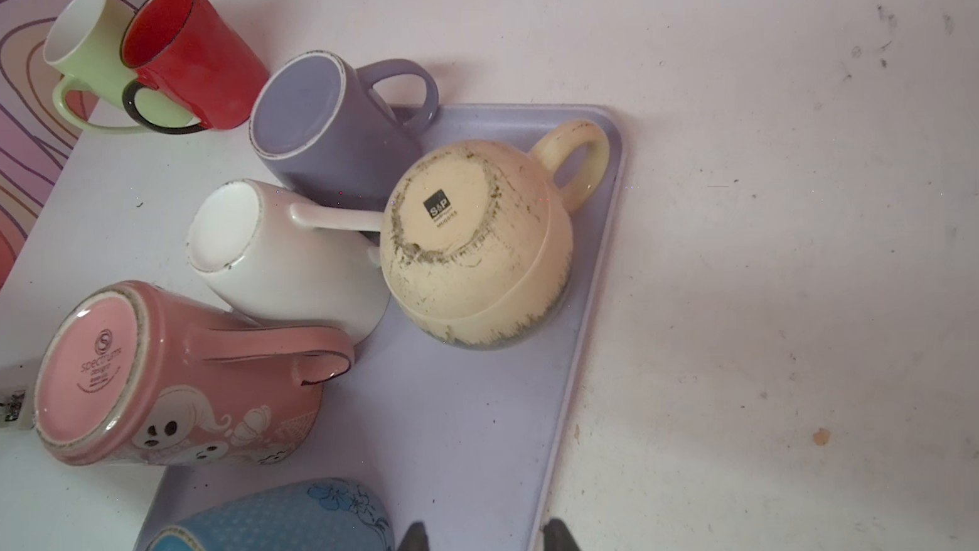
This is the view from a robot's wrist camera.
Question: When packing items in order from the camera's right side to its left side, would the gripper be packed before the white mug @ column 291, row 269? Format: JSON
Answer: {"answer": "yes"}

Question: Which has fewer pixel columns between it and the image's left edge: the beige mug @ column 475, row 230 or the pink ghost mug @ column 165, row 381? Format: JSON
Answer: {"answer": "the pink ghost mug"}

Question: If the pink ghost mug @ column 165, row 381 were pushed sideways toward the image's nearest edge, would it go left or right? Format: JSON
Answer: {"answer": "left"}

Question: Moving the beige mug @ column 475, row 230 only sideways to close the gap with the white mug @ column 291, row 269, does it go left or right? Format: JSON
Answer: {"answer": "left"}

